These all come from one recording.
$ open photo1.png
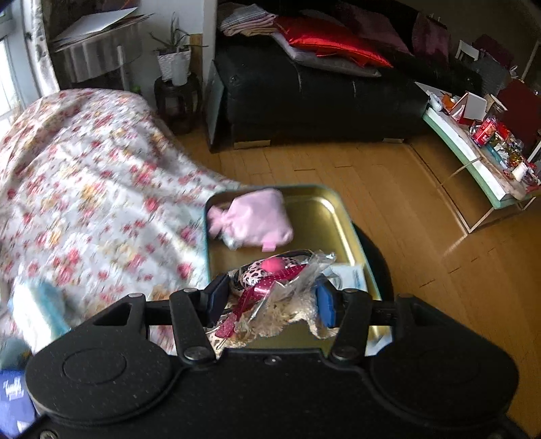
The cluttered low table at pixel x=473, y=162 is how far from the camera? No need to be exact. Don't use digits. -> Thirty inches.
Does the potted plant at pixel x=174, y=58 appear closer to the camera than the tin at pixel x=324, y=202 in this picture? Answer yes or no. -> No.
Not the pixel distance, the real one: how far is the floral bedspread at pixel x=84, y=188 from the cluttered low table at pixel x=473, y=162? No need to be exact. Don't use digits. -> Forty-eight inches.
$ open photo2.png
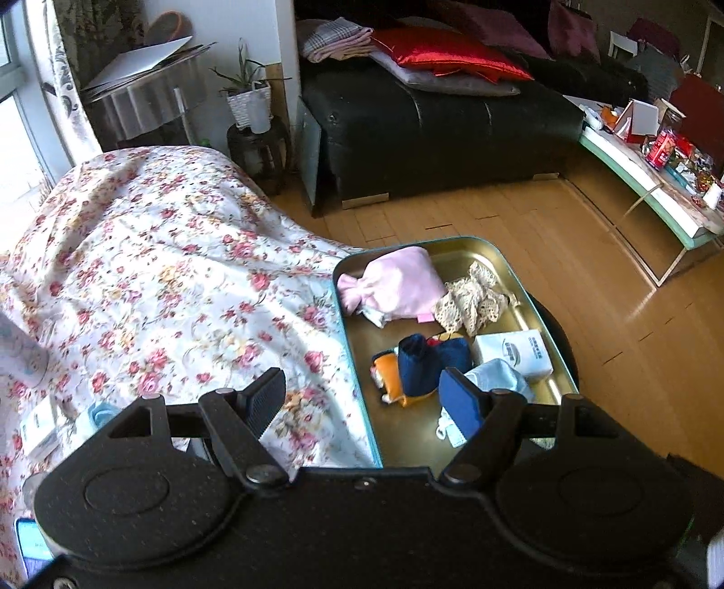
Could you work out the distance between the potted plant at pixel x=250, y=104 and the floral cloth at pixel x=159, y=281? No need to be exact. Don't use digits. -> Twenty-seven inches.
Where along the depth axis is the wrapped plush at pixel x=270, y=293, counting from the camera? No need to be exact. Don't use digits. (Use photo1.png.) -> Five inches.
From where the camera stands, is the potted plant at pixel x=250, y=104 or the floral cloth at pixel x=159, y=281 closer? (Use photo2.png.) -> The floral cloth.
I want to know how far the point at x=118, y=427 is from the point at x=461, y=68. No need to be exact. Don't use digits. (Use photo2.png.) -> Thirty-eight inches.
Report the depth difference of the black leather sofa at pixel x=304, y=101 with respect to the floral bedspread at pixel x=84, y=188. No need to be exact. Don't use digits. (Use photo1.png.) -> Twenty inches.
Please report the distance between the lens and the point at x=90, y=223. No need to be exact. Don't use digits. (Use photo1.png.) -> Twelve inches.
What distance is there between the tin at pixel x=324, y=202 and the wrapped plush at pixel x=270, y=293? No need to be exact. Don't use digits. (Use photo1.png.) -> Eleven inches.
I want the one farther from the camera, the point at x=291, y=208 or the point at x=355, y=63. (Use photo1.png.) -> The point at x=355, y=63.
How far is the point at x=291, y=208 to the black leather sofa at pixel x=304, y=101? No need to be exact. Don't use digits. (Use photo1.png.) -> Twenty-four inches.
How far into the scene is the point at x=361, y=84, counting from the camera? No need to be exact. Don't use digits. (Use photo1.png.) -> Thirty-three inches.
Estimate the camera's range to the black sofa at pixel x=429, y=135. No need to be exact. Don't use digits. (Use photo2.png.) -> Thirty-three inches.
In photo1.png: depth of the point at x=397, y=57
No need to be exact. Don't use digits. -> Fifty-five inches.
